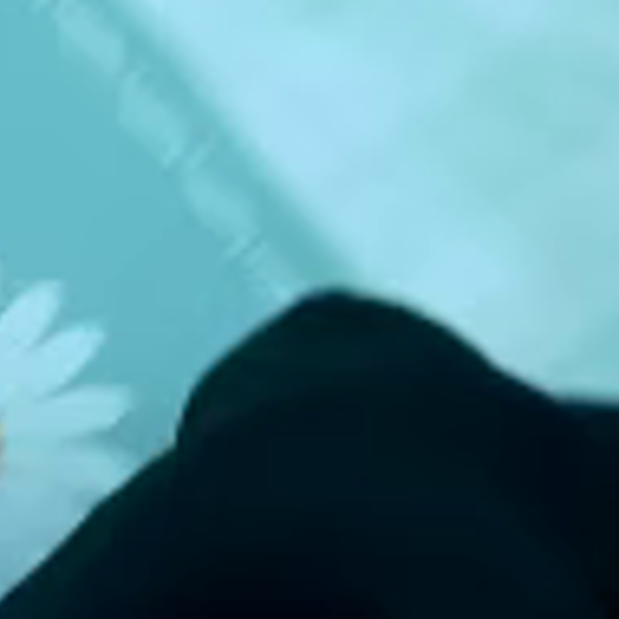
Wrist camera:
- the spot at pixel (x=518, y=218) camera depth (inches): 17
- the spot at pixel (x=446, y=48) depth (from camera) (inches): 17
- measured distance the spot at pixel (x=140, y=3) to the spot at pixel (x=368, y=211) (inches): 4
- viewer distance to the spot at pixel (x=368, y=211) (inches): 17
